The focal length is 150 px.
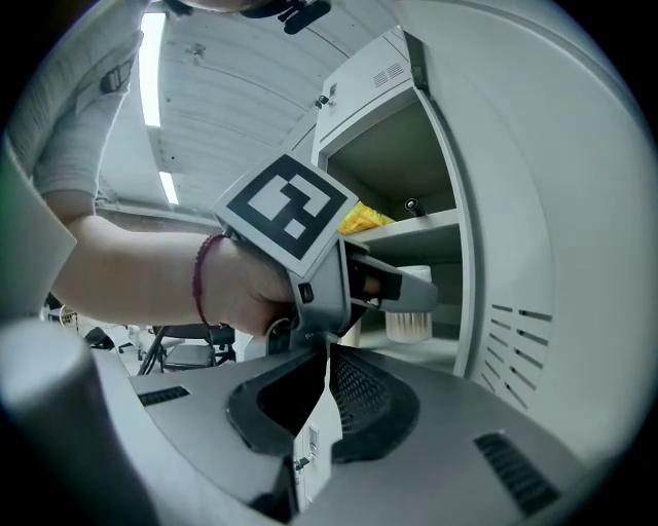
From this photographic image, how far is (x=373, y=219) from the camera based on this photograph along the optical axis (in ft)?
0.789

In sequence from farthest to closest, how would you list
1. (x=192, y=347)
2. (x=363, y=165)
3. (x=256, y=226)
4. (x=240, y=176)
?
(x=240, y=176) → (x=192, y=347) → (x=363, y=165) → (x=256, y=226)

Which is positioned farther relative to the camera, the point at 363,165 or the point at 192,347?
the point at 192,347

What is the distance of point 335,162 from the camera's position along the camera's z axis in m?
0.363

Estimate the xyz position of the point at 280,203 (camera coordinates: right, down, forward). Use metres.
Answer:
(-0.033, -0.042, 0.098)

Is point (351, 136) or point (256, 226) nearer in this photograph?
point (256, 226)

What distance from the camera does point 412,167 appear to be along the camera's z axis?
0.370 m

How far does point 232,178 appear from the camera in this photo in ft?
7.764

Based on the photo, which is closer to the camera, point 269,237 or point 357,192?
point 269,237

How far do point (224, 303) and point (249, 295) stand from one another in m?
0.021

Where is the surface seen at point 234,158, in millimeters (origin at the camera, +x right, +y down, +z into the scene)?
(-1467, -1668, 1922)

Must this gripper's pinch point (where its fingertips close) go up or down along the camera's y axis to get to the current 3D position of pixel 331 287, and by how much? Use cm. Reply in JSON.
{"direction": "up", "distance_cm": 3.9}

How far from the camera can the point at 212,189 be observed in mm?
2593

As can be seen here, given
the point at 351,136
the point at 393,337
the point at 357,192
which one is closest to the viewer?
the point at 393,337

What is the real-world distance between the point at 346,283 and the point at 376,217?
0.575 feet

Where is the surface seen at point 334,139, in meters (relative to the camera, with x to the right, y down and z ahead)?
(0.011, -0.273, 0.281)

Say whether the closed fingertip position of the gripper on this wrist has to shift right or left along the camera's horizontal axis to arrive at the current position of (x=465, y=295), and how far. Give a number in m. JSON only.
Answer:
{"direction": "right", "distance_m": 0.121}

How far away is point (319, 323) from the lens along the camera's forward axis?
0.105m

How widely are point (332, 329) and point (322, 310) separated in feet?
0.064

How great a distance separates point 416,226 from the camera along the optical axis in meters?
0.198

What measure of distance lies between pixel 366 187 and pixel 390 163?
0.124m

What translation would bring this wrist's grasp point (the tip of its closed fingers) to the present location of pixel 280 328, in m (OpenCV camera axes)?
(-0.032, -0.003, 0.010)

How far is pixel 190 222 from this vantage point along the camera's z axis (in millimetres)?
3139

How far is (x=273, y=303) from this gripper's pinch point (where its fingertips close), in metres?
0.043

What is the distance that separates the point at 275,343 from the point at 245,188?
0.394 ft

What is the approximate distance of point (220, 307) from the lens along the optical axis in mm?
101
